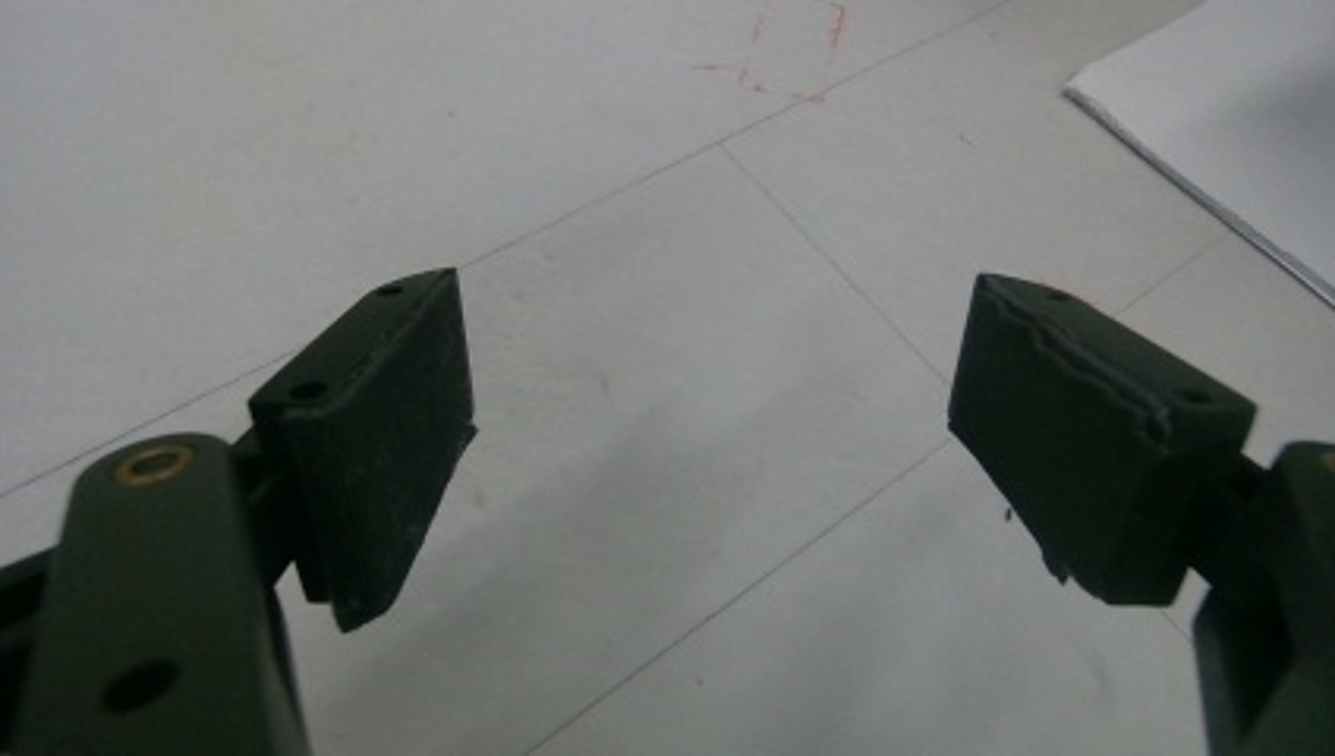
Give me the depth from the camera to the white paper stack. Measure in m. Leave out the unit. 0.186
